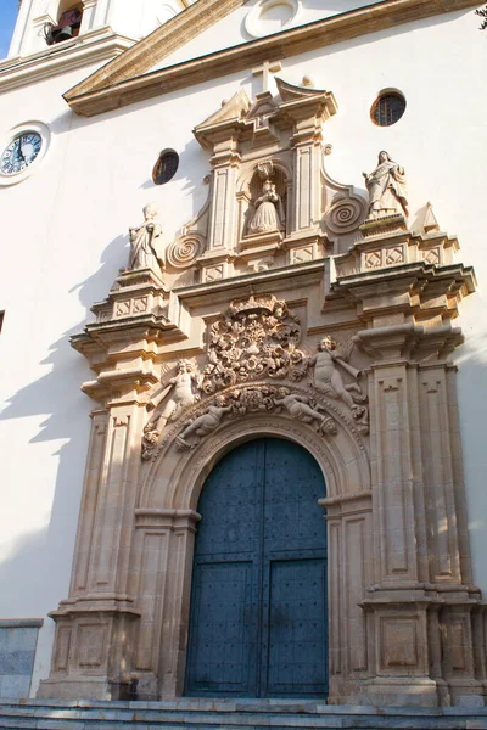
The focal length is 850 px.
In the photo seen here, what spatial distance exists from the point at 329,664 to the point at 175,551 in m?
2.67

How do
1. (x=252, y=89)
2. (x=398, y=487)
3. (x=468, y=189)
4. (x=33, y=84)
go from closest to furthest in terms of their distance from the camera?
(x=398, y=487) → (x=468, y=189) → (x=252, y=89) → (x=33, y=84)

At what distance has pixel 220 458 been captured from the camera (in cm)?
1231

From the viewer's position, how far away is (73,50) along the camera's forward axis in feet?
57.4

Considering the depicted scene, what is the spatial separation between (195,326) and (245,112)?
13.3ft

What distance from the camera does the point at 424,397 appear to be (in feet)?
35.8

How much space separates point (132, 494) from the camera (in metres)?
12.0

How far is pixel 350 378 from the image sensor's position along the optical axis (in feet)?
37.6

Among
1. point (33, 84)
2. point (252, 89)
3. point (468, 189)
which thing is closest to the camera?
point (468, 189)

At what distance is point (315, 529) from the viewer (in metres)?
11.4

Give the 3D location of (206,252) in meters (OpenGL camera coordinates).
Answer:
(-0.59, 1.78, -13.42)

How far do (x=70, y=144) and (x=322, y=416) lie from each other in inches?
325

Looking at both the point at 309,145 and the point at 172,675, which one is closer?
the point at 172,675

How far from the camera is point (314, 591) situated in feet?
36.1

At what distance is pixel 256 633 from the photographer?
1105 centimetres

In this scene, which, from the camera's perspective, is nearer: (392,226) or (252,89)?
(392,226)

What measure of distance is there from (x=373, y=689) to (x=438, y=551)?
1.75 m

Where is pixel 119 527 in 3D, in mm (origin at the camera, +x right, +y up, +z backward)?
(-1712, -2252, -11758)

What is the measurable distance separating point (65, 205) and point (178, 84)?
10.0 feet

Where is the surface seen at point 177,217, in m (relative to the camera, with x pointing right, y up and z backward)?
(-1.12, 2.50, -14.37)

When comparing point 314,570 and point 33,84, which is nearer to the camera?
point 314,570

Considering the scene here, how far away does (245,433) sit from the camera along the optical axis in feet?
39.6

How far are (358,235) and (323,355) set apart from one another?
208cm
